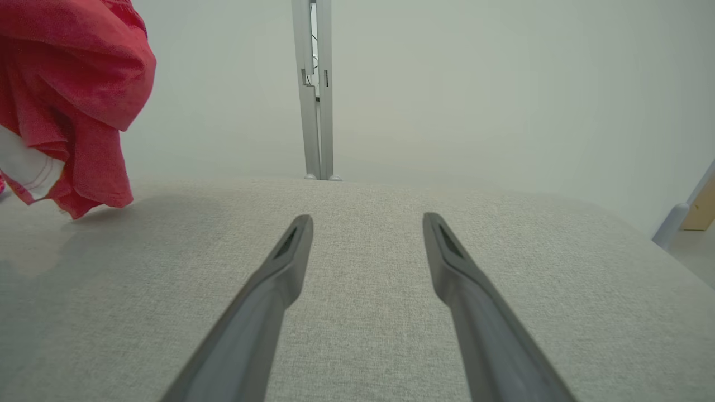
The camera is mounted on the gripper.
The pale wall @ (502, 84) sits 23.6 inches from the camera.
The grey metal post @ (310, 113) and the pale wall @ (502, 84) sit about 17.3 inches from each other.
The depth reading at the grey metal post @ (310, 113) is 26.5 inches.
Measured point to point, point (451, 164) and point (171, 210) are 23.7 inches apart.
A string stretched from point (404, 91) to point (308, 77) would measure 8.8 inches.
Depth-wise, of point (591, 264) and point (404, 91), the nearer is point (591, 264).
